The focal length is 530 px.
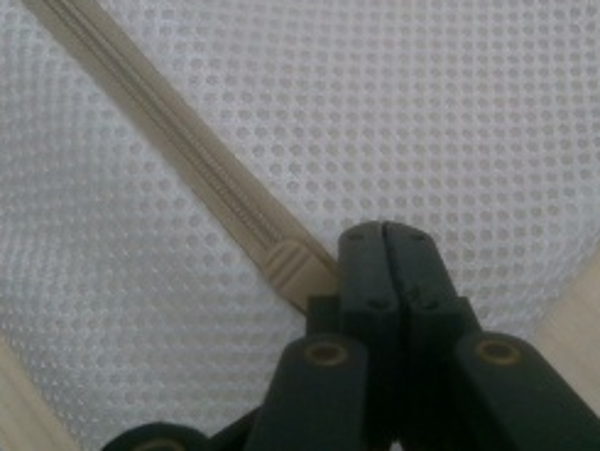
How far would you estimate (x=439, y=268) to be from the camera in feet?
0.270

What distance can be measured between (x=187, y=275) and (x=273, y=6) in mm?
66

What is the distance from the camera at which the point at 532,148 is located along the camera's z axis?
108mm

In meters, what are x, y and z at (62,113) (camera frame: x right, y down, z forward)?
(-0.048, -0.022, 0.110)

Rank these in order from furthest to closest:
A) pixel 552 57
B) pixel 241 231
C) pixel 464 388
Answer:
pixel 552 57, pixel 241 231, pixel 464 388

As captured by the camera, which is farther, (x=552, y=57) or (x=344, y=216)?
(x=552, y=57)

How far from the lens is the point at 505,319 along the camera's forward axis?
98 mm

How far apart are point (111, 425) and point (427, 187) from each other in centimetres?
7.6

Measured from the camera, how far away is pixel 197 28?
114mm

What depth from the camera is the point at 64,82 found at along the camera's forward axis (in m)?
0.111

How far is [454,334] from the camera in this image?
0.072m

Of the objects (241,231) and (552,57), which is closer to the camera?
(241,231)

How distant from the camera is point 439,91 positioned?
0.378 ft

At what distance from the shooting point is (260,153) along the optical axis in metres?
0.102

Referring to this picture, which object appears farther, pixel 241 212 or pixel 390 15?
pixel 390 15

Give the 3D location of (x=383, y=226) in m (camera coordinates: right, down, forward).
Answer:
(0.015, 0.000, 0.096)

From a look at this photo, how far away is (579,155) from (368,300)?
77 mm

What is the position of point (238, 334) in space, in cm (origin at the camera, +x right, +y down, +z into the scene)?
(-1.1, 2.0, 9.7)

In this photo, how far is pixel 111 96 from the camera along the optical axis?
108 mm

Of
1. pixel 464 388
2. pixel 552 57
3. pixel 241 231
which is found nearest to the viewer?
pixel 464 388

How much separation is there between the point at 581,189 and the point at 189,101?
3.53 inches

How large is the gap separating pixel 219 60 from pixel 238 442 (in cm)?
7.7

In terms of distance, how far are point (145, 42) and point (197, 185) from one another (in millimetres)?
34
